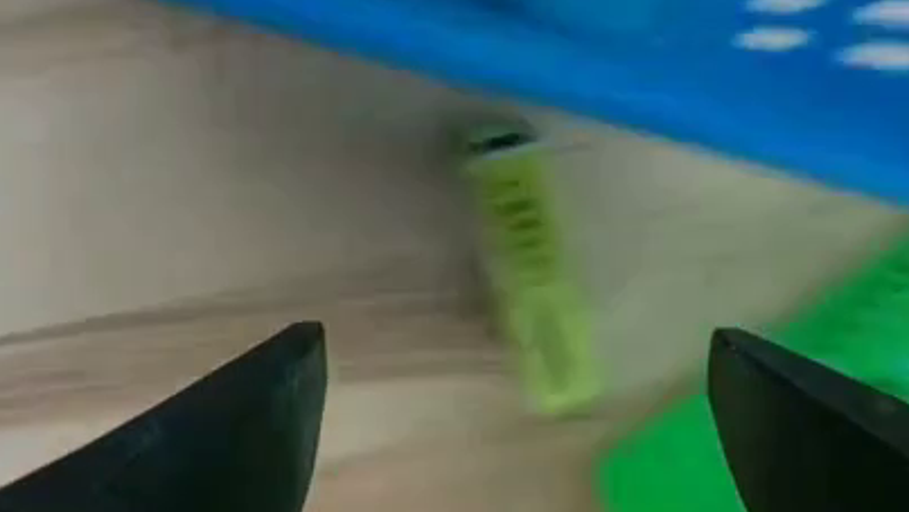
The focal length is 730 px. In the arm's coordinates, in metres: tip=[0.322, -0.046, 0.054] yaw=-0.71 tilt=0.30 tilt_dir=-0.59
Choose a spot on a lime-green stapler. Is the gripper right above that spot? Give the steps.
Lime-green stapler: at (528, 269)
Going straight down, the gripper lands at: (423, 243)
Offset right in the picture ≈ 0.020 m
Offset up in the picture ≈ -0.004 m
Picture right, in the arm's axes = (cos(yaw), sin(yaw)) = (cos(-0.71), sin(-0.71)) = (0.758, -0.652)
Picture up, in the arm's axes = (-sin(yaw), cos(yaw)) = (0.652, 0.758)
Move = offset right × picture right + offset up × picture up = 0.020 × (0.758, -0.652) + (-0.004) × (0.652, 0.758) = (0.013, -0.016) m
Target = tip + move = (0.322, -0.046) + (0.013, -0.016) = (0.335, -0.062) m
Distance to move = √(0.013² + (-0.016)²) = 0.021 m
Lined up (within 0.02 m)? 0.021 ≥ 0.02, so no
